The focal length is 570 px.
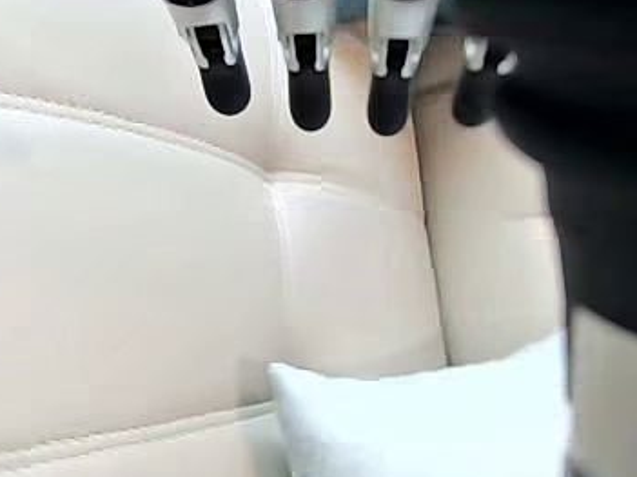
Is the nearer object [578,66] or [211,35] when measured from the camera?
[578,66]

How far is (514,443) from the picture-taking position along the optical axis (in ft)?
1.255

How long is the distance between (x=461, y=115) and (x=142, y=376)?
24.9 centimetres

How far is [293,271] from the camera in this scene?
16.89 inches

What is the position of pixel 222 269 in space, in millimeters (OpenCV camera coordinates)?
(-61, 19, 381)

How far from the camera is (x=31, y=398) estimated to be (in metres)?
0.291

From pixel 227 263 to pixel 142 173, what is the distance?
7.9 cm

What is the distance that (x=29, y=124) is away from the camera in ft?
1.013

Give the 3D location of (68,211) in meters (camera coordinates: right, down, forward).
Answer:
(-0.128, -0.015, 0.314)

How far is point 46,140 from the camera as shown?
312 mm

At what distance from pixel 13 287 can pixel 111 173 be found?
7.7 centimetres

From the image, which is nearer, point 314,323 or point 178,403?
point 178,403

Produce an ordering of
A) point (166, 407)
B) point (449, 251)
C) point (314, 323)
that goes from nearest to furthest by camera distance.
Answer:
point (166, 407) < point (314, 323) < point (449, 251)

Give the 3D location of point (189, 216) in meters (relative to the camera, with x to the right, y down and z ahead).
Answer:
(-0.079, -0.014, 0.368)

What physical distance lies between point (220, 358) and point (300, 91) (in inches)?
9.07

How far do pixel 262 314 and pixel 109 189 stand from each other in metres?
0.130

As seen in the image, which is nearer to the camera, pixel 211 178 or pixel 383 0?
pixel 383 0

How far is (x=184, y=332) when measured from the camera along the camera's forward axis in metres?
0.352

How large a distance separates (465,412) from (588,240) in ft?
1.213

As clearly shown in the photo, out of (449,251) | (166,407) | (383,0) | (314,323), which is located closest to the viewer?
(383,0)

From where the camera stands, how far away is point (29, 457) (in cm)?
28.7

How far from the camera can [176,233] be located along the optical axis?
0.359 metres

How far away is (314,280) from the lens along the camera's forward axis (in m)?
0.445
